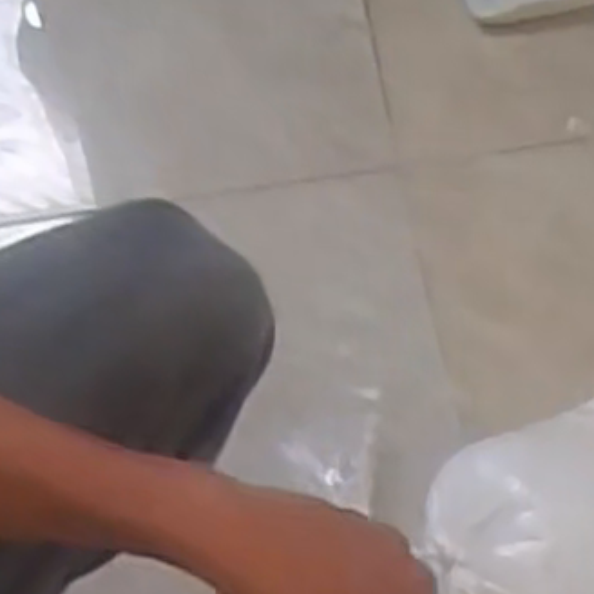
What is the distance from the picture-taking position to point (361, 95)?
90.2 cm

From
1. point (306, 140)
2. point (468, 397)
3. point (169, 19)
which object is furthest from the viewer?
point (169, 19)

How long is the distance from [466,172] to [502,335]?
124 millimetres

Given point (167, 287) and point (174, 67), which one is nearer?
point (167, 287)

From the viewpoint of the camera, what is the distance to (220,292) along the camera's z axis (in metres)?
0.55

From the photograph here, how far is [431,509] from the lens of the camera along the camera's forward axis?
0.70m

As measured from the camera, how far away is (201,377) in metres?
0.53

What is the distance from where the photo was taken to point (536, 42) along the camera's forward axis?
90.7cm

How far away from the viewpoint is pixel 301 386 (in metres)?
0.81

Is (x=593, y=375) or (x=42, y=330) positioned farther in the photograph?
(x=593, y=375)

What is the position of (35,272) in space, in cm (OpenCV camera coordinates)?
(-11.0, -1.1, 54.3)

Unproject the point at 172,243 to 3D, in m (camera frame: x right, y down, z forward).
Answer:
(-0.054, -0.023, 0.553)

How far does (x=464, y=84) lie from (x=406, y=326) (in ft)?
0.64

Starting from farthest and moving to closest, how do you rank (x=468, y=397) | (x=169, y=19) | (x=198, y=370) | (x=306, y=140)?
(x=169, y=19) > (x=306, y=140) > (x=468, y=397) > (x=198, y=370)

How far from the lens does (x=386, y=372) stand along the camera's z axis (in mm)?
810

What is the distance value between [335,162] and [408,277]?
0.10 meters

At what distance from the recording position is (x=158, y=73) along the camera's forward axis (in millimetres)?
957

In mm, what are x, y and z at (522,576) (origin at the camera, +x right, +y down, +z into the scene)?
(117, 145, 651)

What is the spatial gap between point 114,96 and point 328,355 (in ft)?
0.93

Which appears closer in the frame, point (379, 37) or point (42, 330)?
point (42, 330)

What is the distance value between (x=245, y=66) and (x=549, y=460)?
1.261 ft

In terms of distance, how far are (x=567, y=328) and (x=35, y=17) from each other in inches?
18.95

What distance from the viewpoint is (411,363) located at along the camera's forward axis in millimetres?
812
